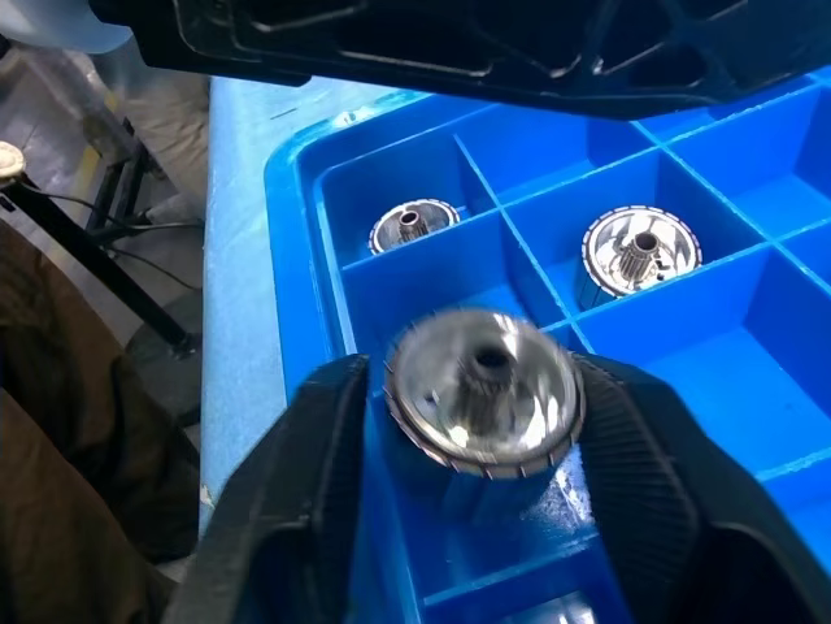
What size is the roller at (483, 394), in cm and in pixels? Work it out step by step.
Real size ≈ 3.8 cm
Edges: (422, 496), (528, 323)
Size in pixels = √((528 - 422)² + (496 - 323)²) = 203 px
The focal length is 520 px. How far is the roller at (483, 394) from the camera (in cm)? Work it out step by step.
Distance from the camera = focal length · real size / size in pixels = 520 · 3.8 / 203 = 9.7 cm
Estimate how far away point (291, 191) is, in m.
0.17
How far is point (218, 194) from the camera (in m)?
0.28
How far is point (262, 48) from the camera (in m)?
0.06
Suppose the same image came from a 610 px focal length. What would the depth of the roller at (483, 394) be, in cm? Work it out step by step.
Distance from the camera = focal length · real size / size in pixels = 610 · 3.8 / 203 = 11.4 cm
